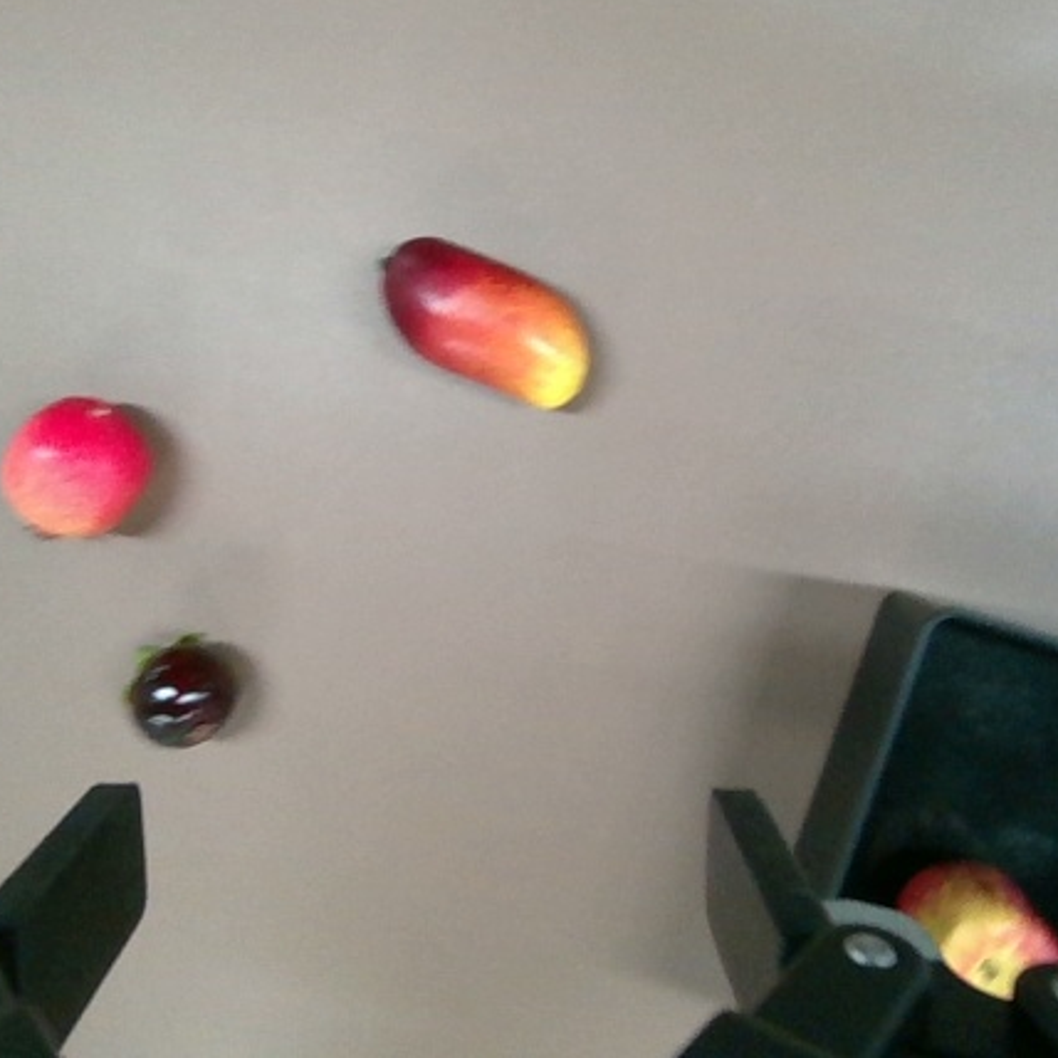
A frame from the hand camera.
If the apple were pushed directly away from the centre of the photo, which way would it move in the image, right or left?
right
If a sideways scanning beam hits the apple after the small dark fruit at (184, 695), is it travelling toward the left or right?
right
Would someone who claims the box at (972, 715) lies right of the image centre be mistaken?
no
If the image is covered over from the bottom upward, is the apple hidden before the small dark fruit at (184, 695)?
yes
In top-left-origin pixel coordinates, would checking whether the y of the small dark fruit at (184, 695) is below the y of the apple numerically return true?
yes
